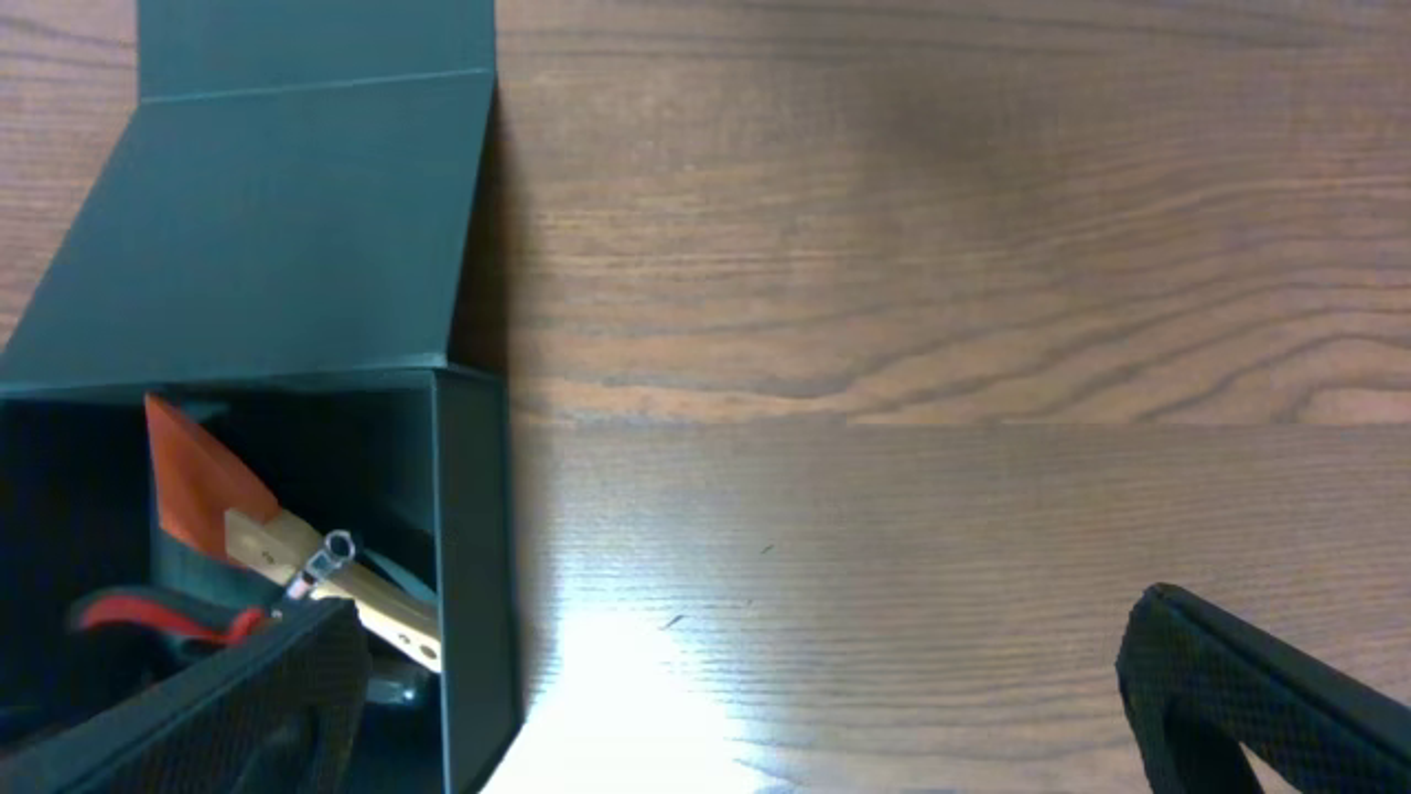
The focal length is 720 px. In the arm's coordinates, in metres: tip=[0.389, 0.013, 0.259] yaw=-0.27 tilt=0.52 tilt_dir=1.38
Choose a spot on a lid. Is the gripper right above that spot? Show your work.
Lid: at (256, 261)
Spot straight below the gripper: (725, 510)
Error right in the picture ≈ -0.214 m
Error up in the picture ≈ 0.114 m
Picture right, in the arm's axes = (cos(yaw), sin(yaw)) = (cos(-0.27), sin(-0.27)) = (0.964, -0.267)
Picture up, in the arm's axes = (-sin(yaw), cos(yaw)) = (0.267, 0.964)
Move = error right × picture right + error up × picture up = -0.214 × (0.964, -0.267) + 0.114 × (0.267, 0.964) = (-0.176, 0.167) m
Goal = tip + move = (0.389, 0.013) + (-0.176, 0.167) = (0.213, 0.180) m
Length of the move = √((-0.176)² + 0.167²) = 0.243 m
Lined up (within 0.02 m)? 0.243 ≥ 0.02, so no
